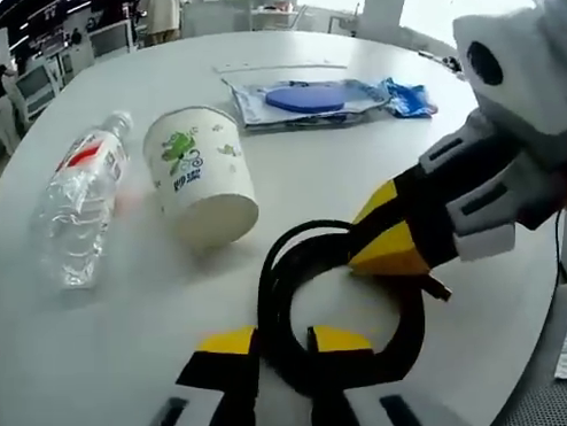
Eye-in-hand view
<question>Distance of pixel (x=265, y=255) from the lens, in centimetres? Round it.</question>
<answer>Roughly 15 cm.</answer>
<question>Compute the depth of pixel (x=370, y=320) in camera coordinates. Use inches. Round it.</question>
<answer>About 5 in from the camera.</answer>
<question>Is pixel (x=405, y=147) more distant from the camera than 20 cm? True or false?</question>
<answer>true</answer>
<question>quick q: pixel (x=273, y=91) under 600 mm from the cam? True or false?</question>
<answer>true</answer>
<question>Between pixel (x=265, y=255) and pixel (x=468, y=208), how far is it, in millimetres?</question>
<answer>Roughly 122 mm.</answer>
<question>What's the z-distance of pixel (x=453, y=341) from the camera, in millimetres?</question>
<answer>Close to 117 mm.</answer>
